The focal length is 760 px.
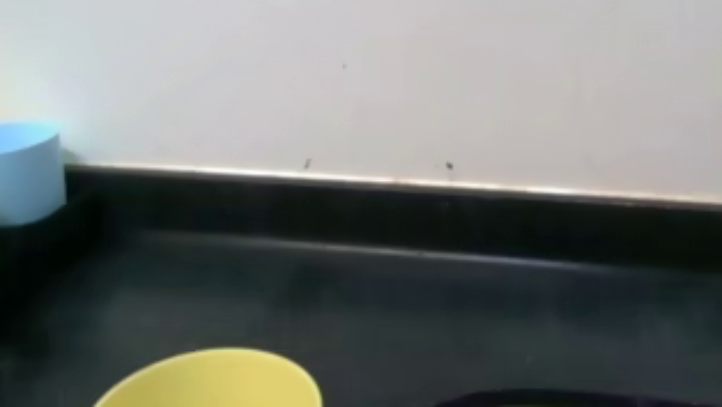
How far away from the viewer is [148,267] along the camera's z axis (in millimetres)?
519

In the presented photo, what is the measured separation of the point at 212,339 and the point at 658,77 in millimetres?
312

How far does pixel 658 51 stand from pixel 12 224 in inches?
16.58

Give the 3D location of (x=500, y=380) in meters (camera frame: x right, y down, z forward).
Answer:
(0.071, 0.090, 0.374)

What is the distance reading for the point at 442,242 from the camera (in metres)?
0.510

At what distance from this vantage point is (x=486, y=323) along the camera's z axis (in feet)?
1.396

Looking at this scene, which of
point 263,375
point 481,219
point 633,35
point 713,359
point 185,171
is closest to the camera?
point 263,375

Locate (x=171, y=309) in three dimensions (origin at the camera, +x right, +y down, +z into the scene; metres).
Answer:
(-0.114, 0.065, 0.464)

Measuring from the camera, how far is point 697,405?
1.132 feet

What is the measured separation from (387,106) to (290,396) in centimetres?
28.6

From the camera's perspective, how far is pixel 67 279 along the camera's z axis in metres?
0.508

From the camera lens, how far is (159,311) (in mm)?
462

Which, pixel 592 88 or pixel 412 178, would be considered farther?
pixel 412 178

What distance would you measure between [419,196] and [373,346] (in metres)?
0.134

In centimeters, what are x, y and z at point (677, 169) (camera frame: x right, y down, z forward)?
(20.5, -2.2, 47.7)

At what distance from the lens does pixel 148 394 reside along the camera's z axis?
0.269 m

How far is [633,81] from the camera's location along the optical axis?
46.6 centimetres

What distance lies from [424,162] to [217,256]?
0.157 m

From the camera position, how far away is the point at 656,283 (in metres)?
0.454

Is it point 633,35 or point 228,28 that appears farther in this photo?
point 228,28

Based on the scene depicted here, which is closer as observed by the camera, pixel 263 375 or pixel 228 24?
pixel 263 375

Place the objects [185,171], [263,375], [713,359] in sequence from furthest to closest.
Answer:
[185,171]
[713,359]
[263,375]

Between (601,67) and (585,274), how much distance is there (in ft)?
0.428
